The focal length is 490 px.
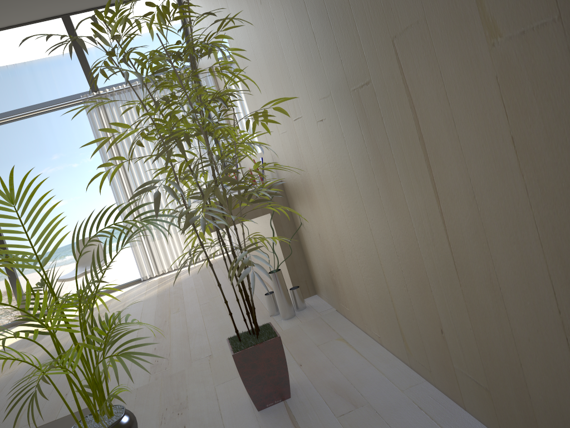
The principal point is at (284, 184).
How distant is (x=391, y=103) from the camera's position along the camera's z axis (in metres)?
1.43

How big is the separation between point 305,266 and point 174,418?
131 cm

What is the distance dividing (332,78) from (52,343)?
3423 millimetres

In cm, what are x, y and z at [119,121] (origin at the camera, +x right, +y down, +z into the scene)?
(-178, -67, 531)

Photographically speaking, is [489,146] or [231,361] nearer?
[489,146]

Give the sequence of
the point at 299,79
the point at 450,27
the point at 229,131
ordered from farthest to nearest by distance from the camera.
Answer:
the point at 299,79, the point at 229,131, the point at 450,27

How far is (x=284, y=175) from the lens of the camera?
3031 mm

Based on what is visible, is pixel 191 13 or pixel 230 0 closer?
pixel 230 0

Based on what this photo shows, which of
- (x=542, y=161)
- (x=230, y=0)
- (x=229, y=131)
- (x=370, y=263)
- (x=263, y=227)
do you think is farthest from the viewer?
(x=263, y=227)

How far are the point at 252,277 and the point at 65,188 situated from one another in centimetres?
1454

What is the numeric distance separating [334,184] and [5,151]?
14.5 m

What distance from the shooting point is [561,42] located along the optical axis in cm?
81

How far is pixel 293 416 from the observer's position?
72.9 inches

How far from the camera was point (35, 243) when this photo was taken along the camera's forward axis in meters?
1.70

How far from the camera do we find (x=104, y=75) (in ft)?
6.63

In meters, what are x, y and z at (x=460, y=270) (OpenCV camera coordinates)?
(0.48, 0.24, 1.35)

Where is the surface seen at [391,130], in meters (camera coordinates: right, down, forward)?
(0.32, -0.16, 1.49)

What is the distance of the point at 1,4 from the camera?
4033mm

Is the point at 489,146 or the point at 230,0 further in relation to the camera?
the point at 230,0

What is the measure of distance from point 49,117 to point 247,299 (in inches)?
573

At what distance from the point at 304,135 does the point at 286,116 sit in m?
0.26

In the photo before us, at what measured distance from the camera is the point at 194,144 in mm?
5451

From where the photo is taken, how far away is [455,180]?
1239 millimetres
